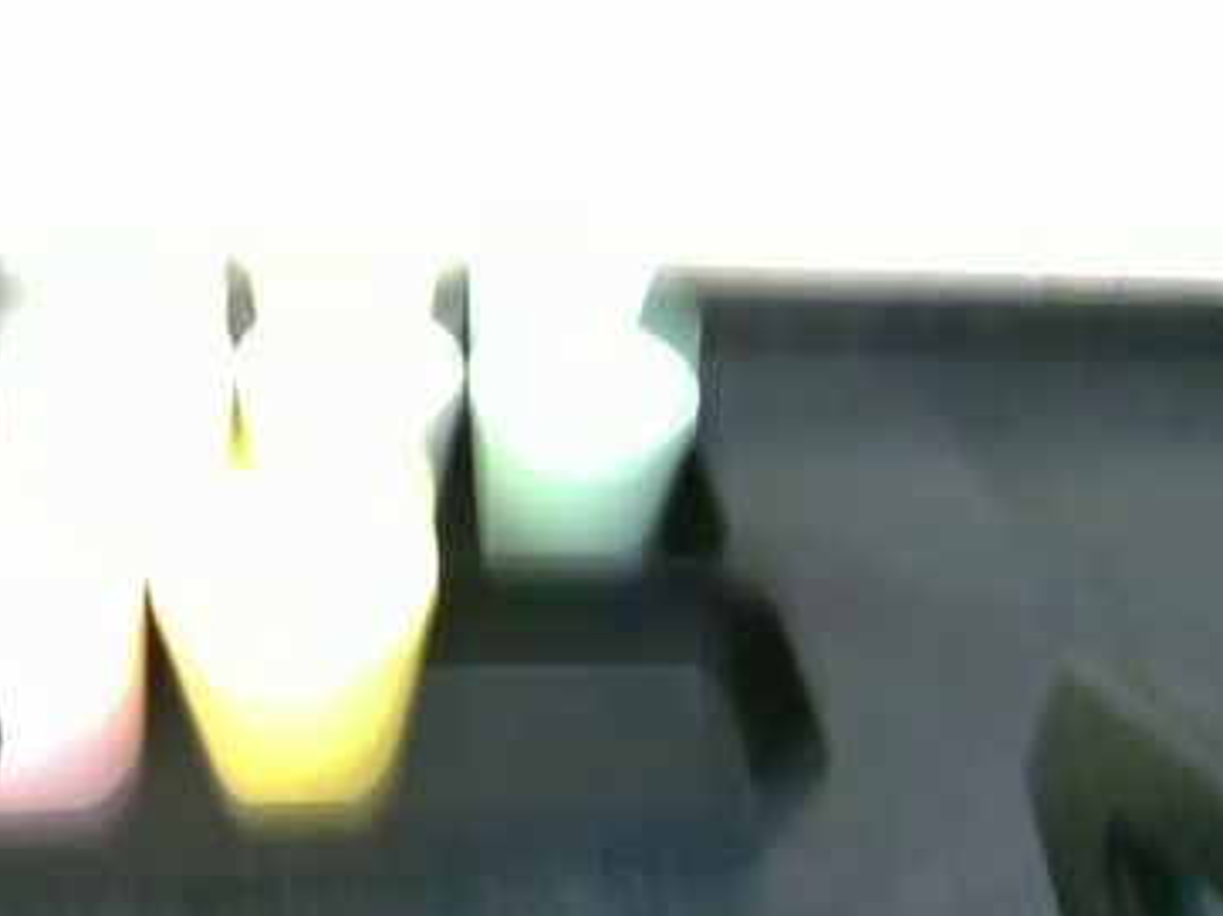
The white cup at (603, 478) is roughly 6.8 cm across.
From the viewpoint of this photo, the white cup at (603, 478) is 34.7 cm away.
